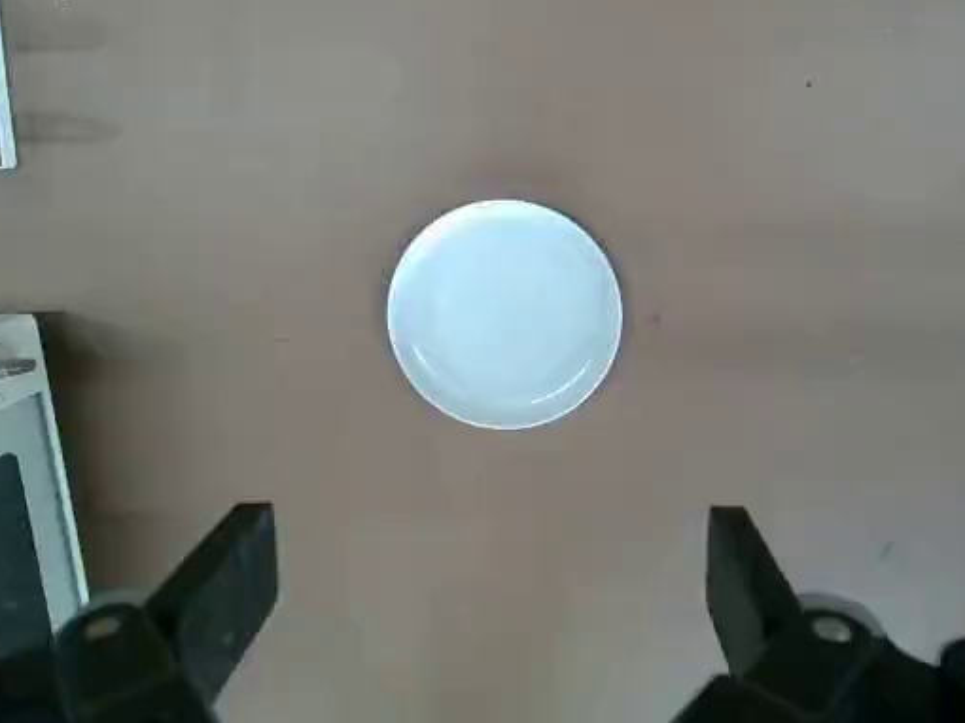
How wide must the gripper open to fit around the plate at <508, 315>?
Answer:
About 18.7 cm
